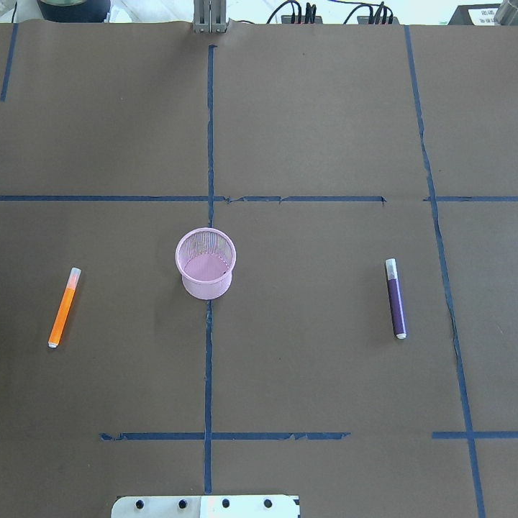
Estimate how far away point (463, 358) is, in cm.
79.8
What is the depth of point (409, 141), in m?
0.943
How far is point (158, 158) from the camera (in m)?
0.931
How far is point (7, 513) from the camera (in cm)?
71.5
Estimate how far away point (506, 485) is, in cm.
73.7
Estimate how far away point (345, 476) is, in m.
0.738
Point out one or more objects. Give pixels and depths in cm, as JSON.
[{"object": "blue pot with lid", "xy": [62, 11], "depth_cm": 109.6}, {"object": "aluminium frame post", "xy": [209, 16], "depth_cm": 98.9}, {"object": "steel cup", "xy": [507, 14], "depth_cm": 107.7}, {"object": "purple highlighter pen", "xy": [396, 306], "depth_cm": 82.6}]
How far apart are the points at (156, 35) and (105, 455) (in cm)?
80.4
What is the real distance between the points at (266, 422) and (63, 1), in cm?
97.9
